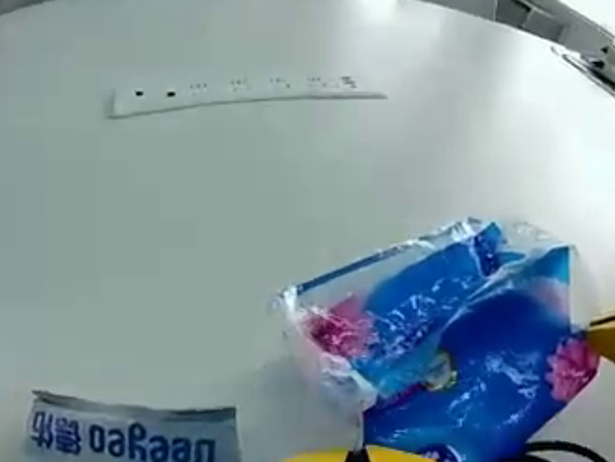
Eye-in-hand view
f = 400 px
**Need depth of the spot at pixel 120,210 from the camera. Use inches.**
9.7 in

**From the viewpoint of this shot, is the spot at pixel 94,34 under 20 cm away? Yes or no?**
No

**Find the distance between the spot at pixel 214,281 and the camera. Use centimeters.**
22.0 cm

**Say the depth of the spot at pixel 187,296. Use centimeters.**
21.0 cm

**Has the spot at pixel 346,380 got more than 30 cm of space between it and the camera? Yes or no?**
No

